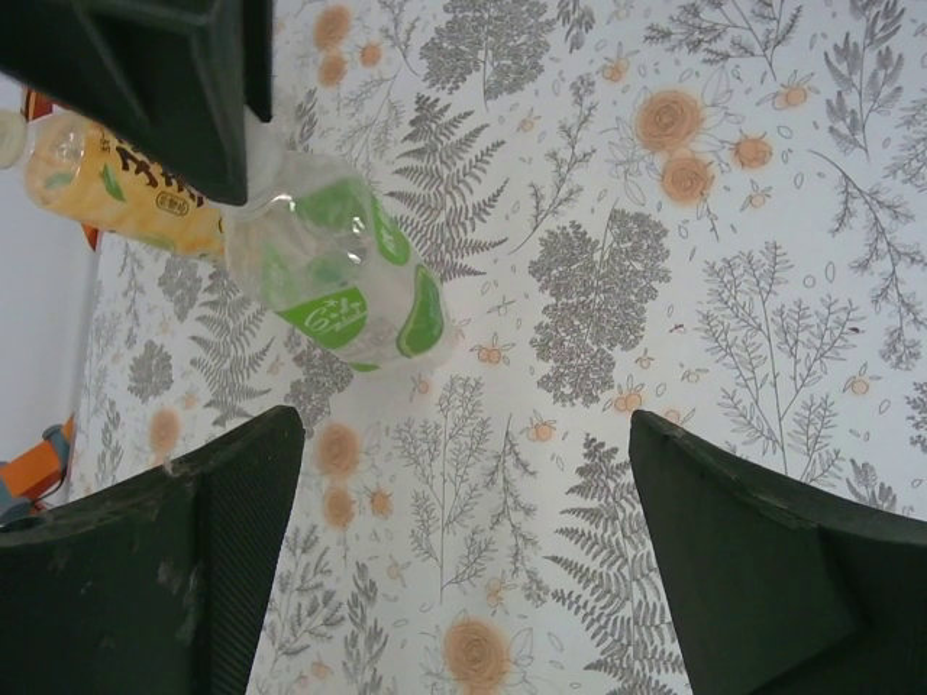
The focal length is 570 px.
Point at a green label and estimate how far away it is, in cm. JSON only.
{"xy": [333, 319], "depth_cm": 23.5}
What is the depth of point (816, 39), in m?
0.33
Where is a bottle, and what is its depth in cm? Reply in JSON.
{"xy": [316, 252], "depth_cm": 21.1}
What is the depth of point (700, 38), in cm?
35.5
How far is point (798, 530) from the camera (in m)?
0.08
